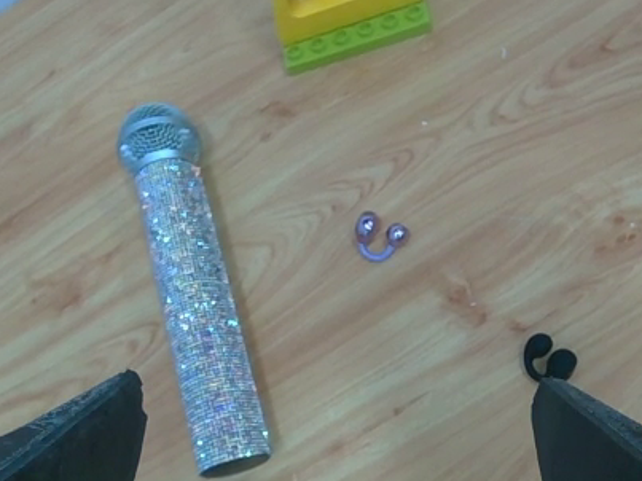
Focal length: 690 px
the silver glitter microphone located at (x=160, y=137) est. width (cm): 3.9
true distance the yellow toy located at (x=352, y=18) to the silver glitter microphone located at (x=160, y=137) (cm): 14.4
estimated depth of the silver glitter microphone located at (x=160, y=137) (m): 0.410
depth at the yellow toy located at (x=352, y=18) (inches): 17.1
